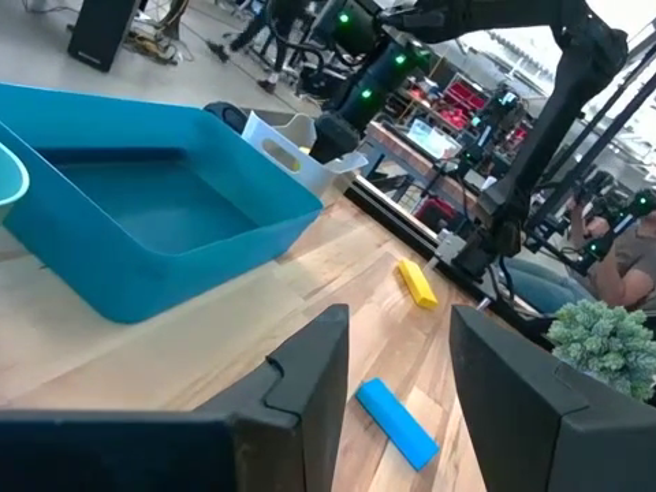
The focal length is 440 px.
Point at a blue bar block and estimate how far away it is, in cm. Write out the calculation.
Pixel: (420, 448)
Edge pixels: (362, 384), (429, 460)
Size in the image = sqrt((429 - 362)^2 + (460 - 384)^2) = 101 px
True size: about 7.5 cm
Depth = focal length * true size / size in the image = 440 * 7.5 / 101 = 32.7 cm
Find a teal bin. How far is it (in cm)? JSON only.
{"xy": [159, 209], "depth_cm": 40.7}
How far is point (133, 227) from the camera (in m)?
0.366
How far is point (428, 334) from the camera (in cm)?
52.8
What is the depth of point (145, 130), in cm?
44.0
